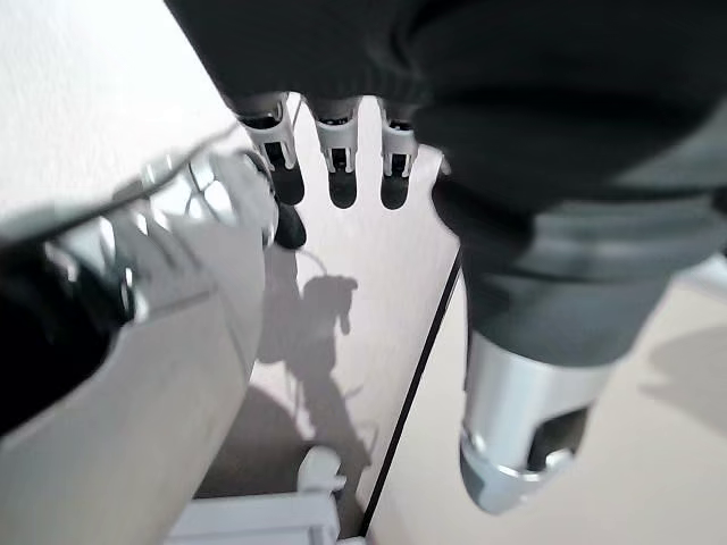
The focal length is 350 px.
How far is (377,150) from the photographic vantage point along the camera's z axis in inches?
26.77

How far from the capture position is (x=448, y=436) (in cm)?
71.5

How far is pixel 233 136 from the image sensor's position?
2.015 ft

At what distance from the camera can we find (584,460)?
446 millimetres
